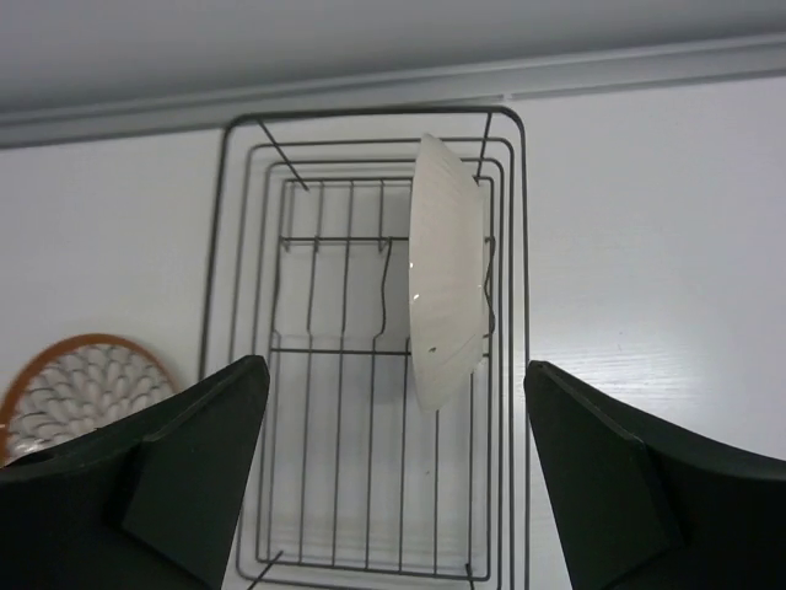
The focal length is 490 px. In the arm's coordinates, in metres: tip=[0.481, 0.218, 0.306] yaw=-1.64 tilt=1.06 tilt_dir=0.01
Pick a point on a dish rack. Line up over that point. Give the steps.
Dish rack: pixel (372, 492)
Spot straight below the gripper: (428, 385)
Gap right in the picture ~ -0.065 m
Gap up in the picture ~ -0.092 m
Picture right, in the arm's axes = (cos(yaw), sin(yaw)) = (cos(-1.64), sin(-1.64)) = (-0.069, -0.998)
Picture up, in the arm's axes = (-sin(yaw), cos(yaw)) = (0.998, -0.069)
Move = gap right * picture right + gap up * picture up = -0.065 * (-0.069, -0.998) + (-0.092) * (0.998, -0.069) = (-0.087, 0.071) m
Goal = tip + move = (0.481, 0.218) + (-0.087, 0.071) = (0.394, 0.289) m
Length of the move = sqrt((-0.087)**2 + 0.071**2) = 0.112 m
Already lined up (within 0.02 m)? 0.112 >= 0.02, so no
